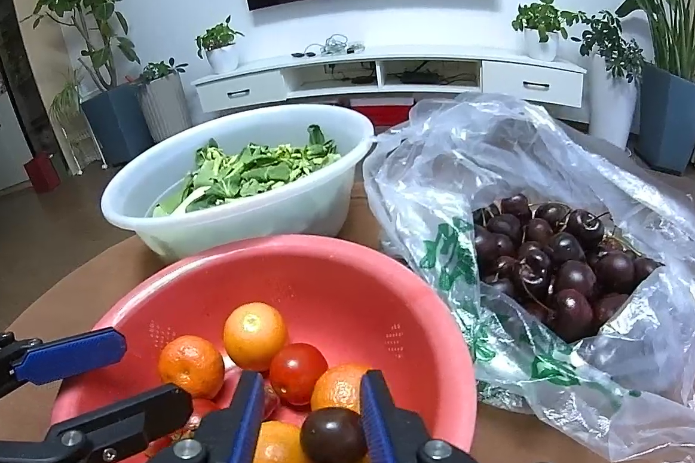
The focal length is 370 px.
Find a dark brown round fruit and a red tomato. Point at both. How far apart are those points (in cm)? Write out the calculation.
Dark brown round fruit: at (615, 268), depth ≈ 17.3 cm
Red tomato: at (297, 365), depth ≈ 18.3 cm
Gap across the image ≈ 20.7 cm
Depth gap = 18.3 - 17.3 = 1.0 cm
Straight-line distance = sqrt(gap across the image^2 + depth gap^2) = sqrt(20.7^2 + 1.0^2) = 20.7 cm
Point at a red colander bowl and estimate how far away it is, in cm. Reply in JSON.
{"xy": [343, 297], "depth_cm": 20.1}
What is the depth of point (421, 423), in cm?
9.1
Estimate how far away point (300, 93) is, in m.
1.73
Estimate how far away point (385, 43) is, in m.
1.64
